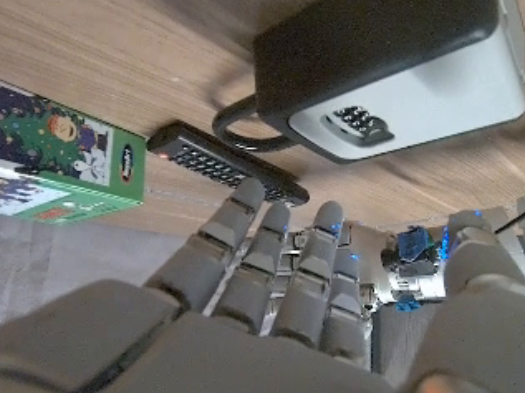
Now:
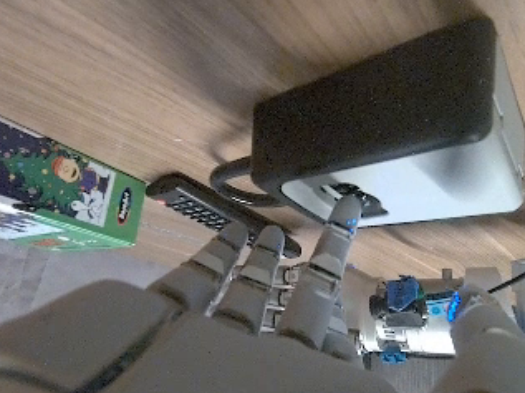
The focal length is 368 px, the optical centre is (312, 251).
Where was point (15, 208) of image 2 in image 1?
[18, 172]
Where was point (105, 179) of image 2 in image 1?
[103, 136]
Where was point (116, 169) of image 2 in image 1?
[114, 126]
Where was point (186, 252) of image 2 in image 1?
[193, 217]
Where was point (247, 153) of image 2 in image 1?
[250, 92]
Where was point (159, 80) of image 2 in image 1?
[152, 4]
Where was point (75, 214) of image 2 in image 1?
[79, 175]
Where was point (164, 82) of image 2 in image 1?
[158, 5]
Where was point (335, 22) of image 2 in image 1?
out of view
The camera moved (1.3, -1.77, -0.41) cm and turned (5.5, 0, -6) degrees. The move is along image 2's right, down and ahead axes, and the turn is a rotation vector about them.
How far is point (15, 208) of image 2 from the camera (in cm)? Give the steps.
Match in image 1: (18, 172)
Lens distortion: small, but non-square pixels can throw off triangulation
Estimated depth ≈ 24.9 cm
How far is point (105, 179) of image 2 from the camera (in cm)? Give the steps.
Match in image 1: (103, 136)
Lens distortion: small, but non-square pixels can throw off triangulation
Estimated depth ≈ 29.7 cm
